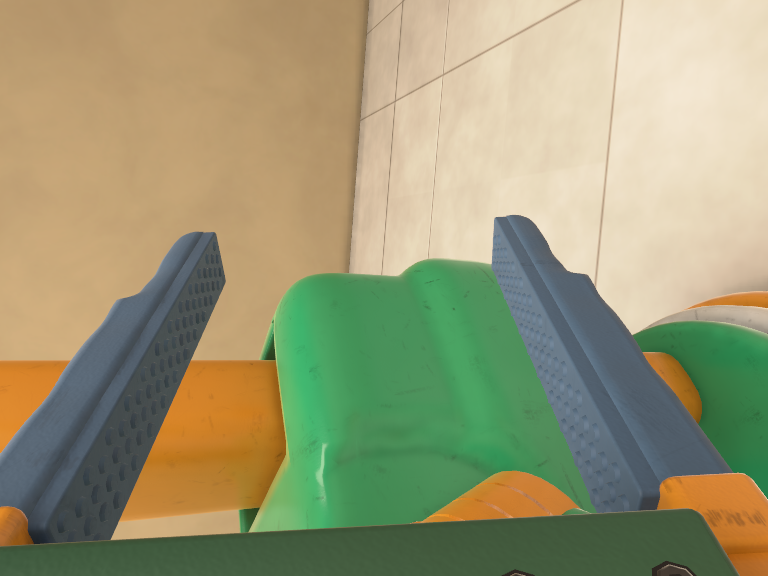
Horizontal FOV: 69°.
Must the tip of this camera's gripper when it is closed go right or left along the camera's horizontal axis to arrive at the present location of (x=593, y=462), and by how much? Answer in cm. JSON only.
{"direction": "right", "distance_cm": 4.3}

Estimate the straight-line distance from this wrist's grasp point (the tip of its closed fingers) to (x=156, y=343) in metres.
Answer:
0.069

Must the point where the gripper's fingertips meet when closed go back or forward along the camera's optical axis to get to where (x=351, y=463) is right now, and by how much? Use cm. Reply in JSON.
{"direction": "forward", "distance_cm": 14.9}

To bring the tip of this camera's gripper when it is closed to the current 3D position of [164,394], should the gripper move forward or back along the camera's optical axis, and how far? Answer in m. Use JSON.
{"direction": "back", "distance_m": 0.049}

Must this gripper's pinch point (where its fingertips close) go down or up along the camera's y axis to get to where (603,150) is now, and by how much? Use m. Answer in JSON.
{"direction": "up", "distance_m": 0.216}

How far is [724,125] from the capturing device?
2.425 feet

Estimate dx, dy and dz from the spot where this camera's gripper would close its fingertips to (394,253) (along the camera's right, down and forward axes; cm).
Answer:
(3.9, -9.1, 151.1)

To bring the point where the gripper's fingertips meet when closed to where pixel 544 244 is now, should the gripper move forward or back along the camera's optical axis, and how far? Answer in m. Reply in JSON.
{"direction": "back", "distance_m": 0.021}

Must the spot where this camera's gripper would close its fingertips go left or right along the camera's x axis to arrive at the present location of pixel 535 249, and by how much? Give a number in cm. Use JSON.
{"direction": "right", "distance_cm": 4.6}

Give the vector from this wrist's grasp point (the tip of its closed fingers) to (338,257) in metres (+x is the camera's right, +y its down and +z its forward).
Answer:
(-0.155, -0.098, 1.846)

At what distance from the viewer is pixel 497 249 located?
159 mm

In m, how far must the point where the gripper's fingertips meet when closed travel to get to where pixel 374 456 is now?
0.190

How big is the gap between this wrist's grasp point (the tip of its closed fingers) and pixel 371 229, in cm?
169.9

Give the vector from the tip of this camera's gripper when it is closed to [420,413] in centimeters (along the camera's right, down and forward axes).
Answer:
(3.0, 8.8, 17.6)

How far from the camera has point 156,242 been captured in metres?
1.773

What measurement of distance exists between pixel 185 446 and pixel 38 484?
293mm

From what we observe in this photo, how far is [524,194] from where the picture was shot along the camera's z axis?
3.675 ft

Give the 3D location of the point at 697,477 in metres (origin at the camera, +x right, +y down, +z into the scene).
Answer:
(0.042, 0.026, 0.076)

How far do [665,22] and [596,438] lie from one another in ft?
3.060
